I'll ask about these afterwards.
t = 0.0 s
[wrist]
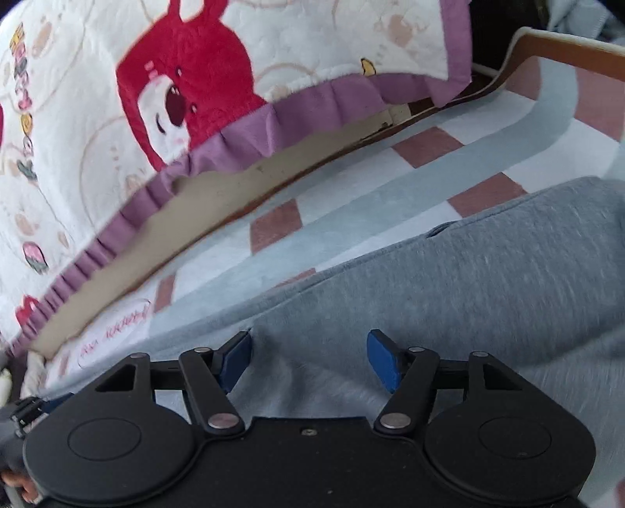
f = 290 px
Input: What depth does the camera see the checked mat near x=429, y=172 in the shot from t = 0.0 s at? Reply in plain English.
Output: Maybe 266 mm.
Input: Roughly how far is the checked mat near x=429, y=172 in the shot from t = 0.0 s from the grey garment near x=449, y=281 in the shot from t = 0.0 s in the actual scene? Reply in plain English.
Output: The distance is about 159 mm.
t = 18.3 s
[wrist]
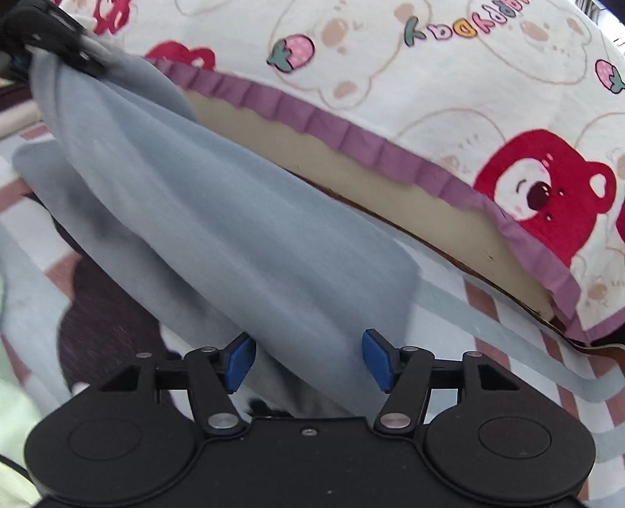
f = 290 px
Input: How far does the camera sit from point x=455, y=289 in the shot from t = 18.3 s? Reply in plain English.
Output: Roughly 382 mm from the viewpoint.
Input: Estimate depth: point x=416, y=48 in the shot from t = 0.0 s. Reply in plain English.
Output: Point x=416, y=48 in the shot from t = 0.0 s sits about 245 mm away.
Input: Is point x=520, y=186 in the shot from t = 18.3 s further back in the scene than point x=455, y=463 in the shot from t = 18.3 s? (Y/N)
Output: Y.
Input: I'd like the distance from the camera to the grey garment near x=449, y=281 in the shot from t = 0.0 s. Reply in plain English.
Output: Somewhere near 155 mm.
